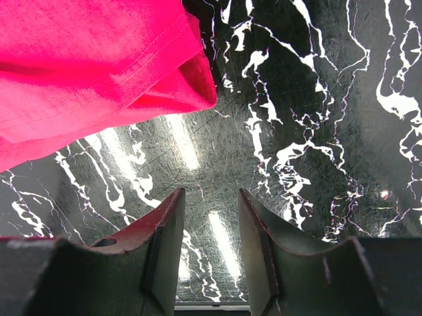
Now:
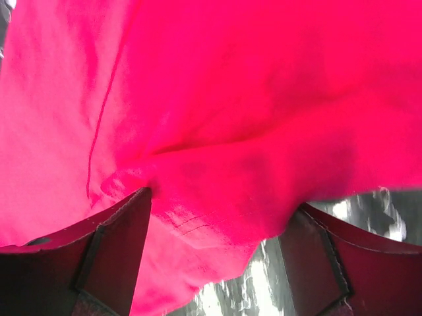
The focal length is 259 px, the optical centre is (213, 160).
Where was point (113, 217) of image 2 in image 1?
on the gripper
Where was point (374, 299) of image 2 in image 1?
on the gripper
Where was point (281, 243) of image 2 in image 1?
on the gripper
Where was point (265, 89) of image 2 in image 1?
out of view
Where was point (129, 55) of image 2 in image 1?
out of view
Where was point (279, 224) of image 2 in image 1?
on the gripper
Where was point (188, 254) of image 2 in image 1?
out of view
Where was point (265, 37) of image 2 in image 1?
out of view
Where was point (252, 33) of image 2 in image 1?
out of view
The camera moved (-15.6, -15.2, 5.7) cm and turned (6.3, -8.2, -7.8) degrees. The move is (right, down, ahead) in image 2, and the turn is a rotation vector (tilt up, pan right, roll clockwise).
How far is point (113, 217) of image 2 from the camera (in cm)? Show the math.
In image 1: it moves with the camera, so can't triangulate
Estimated depth ~ 9.9 cm
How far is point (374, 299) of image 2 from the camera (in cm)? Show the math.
In image 1: it moves with the camera, so can't triangulate
Estimated depth ~ 6.0 cm
